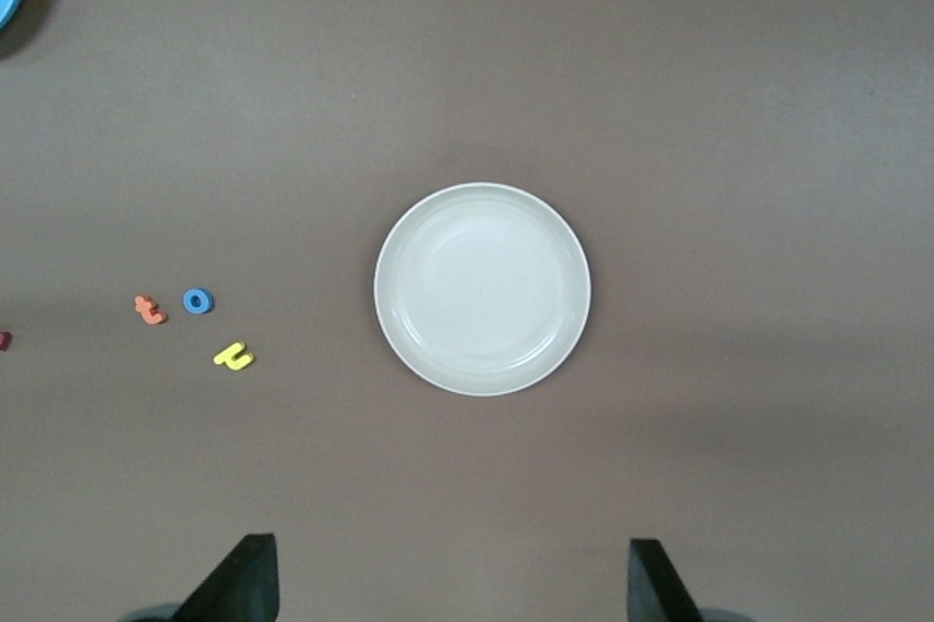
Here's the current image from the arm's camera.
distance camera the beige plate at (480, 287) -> Around 57.2 cm
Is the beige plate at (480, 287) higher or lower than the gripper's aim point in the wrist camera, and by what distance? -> 5.6 cm up
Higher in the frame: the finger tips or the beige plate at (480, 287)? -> The beige plate at (480, 287)
